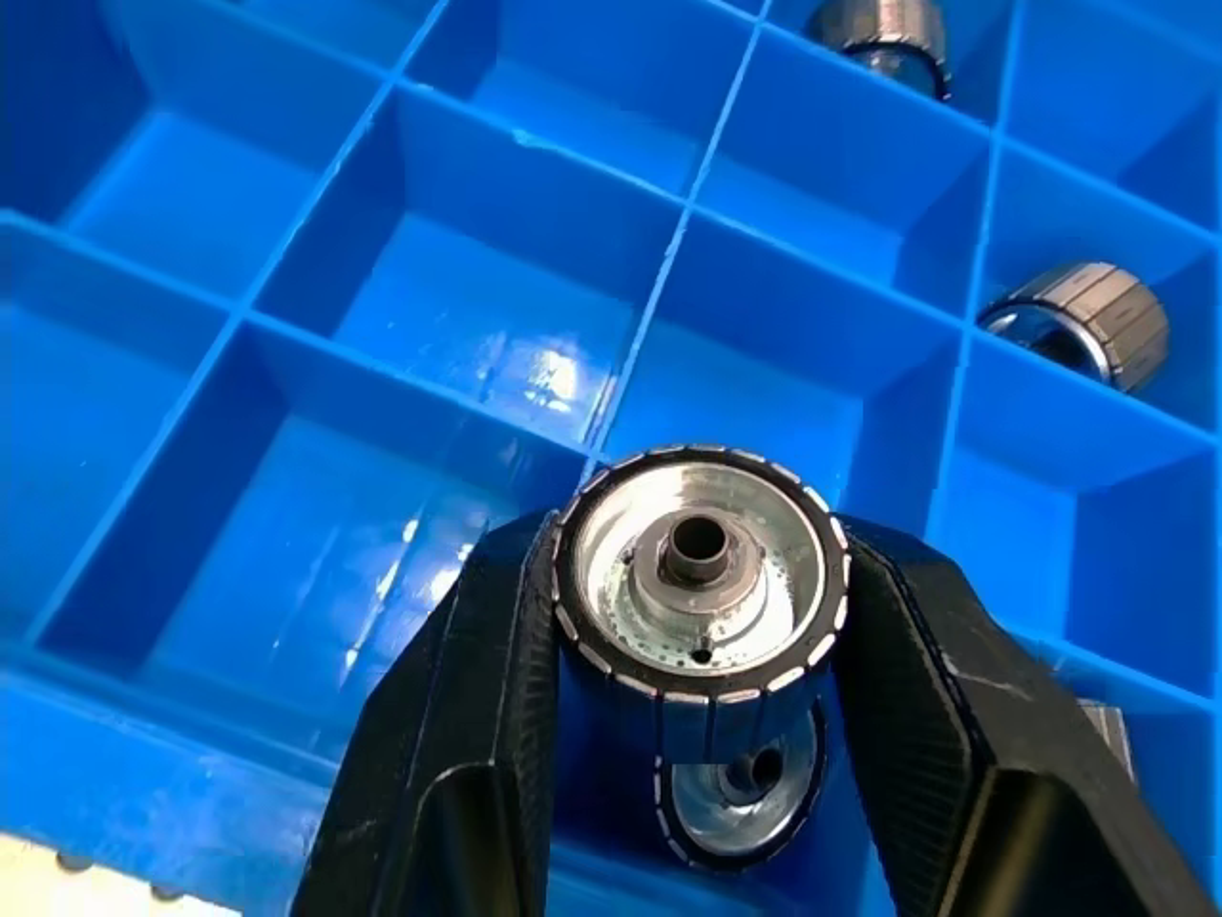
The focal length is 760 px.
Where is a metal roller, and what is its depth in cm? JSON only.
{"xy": [701, 562], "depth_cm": 7.9}
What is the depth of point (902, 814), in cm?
7.0
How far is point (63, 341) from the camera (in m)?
0.13
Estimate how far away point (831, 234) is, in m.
0.18
